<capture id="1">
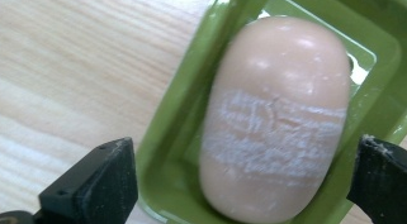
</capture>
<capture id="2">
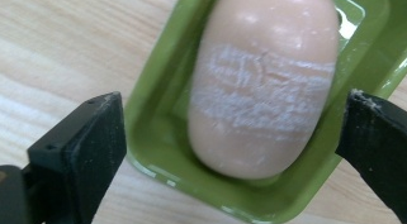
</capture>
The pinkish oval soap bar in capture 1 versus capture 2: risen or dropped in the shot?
dropped
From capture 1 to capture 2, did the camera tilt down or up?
down
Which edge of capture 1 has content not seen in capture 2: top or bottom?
top
